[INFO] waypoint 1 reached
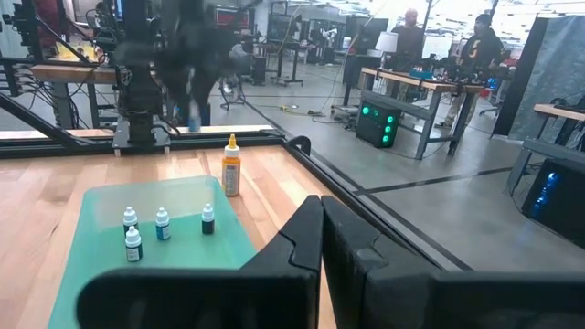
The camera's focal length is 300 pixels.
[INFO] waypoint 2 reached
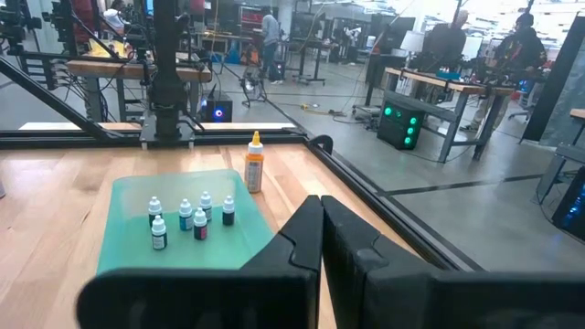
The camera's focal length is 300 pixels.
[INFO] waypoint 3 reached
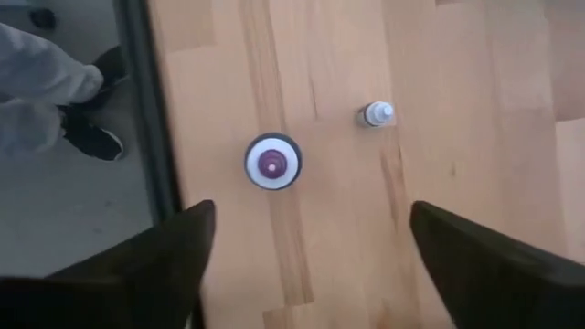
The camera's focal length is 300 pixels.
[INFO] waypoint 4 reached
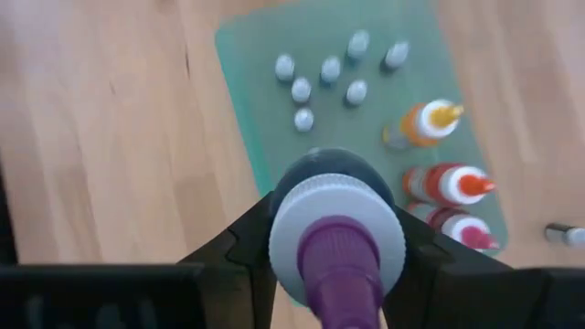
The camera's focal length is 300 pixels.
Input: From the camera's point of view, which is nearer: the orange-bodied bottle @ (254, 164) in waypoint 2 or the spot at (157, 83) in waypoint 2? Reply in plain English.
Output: The orange-bodied bottle @ (254, 164) in waypoint 2 is closer.
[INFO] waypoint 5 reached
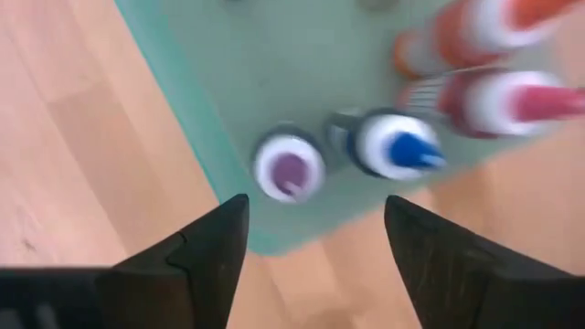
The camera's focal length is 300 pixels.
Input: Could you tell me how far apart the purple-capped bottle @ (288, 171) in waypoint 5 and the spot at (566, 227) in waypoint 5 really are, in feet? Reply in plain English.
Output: About 0.9 ft, straight-line.
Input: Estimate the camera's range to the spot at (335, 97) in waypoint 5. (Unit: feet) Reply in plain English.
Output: Depth: 0.7 ft.
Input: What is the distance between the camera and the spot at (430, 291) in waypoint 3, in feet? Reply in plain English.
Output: The camera is 0.9 ft from the spot at (430, 291) in waypoint 3.
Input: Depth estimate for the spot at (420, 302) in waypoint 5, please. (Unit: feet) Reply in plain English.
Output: The spot at (420, 302) in waypoint 5 sits about 0.3 ft away.
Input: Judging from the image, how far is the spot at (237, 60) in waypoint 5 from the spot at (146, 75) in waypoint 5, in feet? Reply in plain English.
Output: ~0.2 ft
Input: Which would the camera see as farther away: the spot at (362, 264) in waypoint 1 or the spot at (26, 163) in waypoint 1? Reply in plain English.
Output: The spot at (26, 163) in waypoint 1 is further.
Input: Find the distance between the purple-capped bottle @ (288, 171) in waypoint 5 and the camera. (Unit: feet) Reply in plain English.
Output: It's 0.4 ft away.
